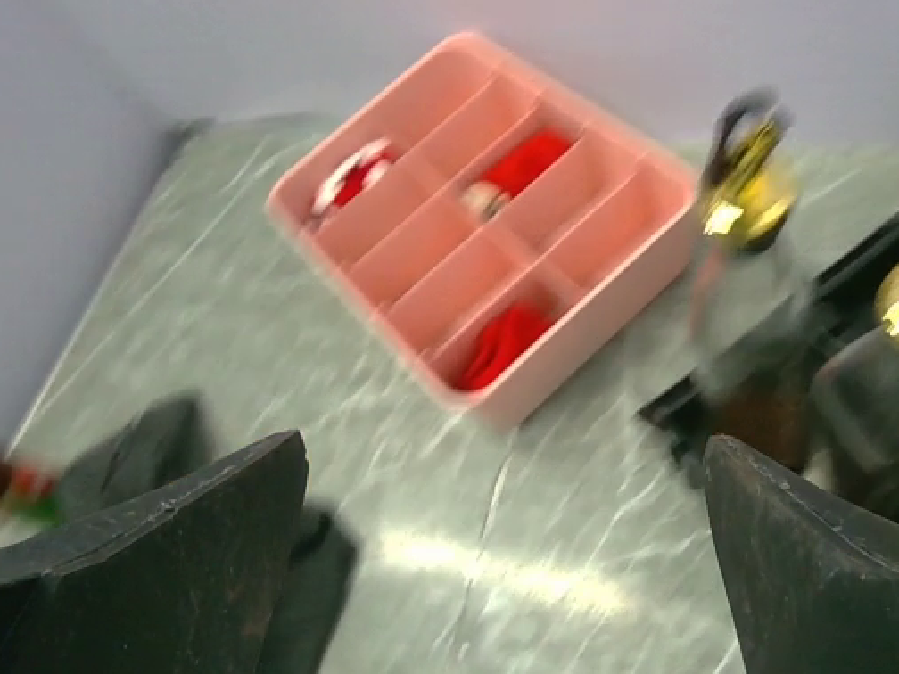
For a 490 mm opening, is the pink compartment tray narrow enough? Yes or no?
yes
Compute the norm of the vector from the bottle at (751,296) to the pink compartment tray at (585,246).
It comes to 248 mm.
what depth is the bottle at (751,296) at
Somewhere near 307 mm.
